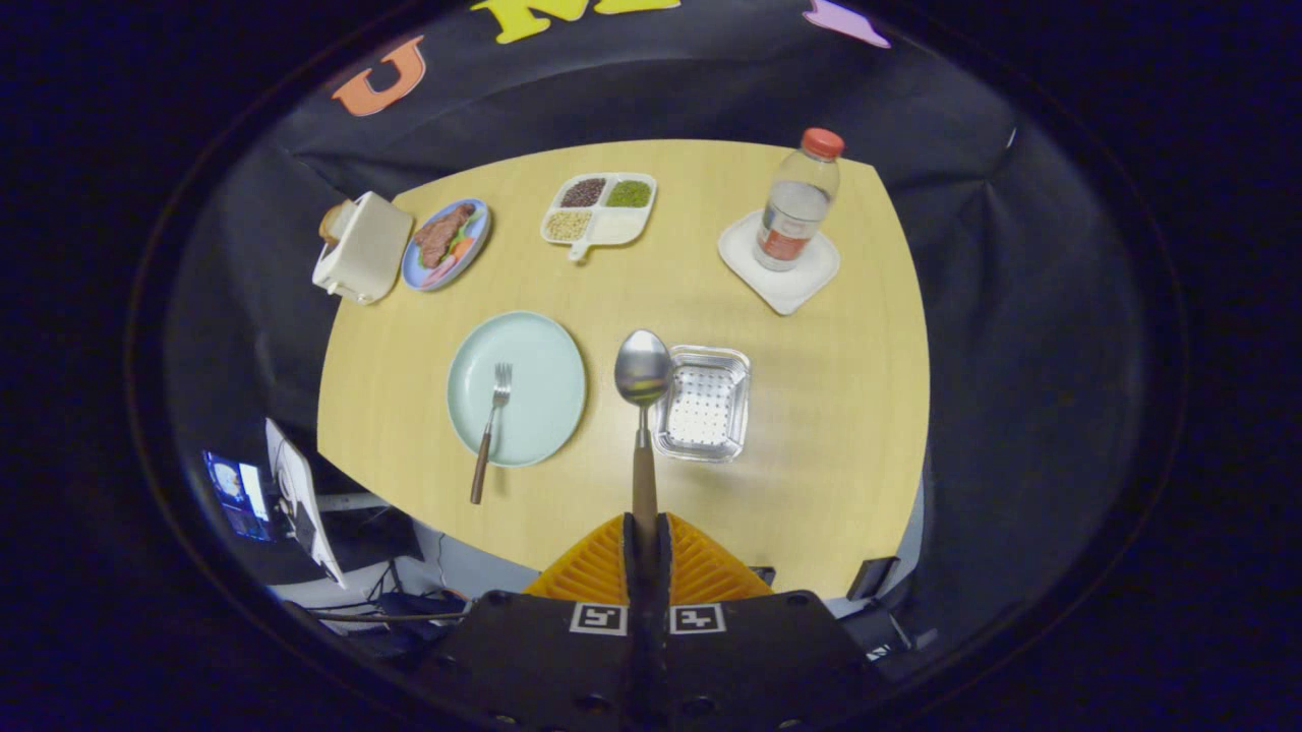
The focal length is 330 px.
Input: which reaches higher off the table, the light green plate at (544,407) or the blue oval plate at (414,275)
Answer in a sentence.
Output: It's the blue oval plate.
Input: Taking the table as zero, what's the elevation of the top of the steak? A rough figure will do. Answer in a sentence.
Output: Its top is 5 cm up.
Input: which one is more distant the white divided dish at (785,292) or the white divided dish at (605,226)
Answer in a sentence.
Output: I'd go with the white divided dish at (605,226).
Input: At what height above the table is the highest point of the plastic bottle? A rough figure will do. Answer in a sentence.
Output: It reaches 22 cm.
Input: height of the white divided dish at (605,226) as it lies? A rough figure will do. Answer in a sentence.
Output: I'd say 2 cm.
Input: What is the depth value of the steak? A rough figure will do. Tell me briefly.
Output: About 43 cm.
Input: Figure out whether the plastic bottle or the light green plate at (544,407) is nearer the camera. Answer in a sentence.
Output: The plastic bottle is closer.
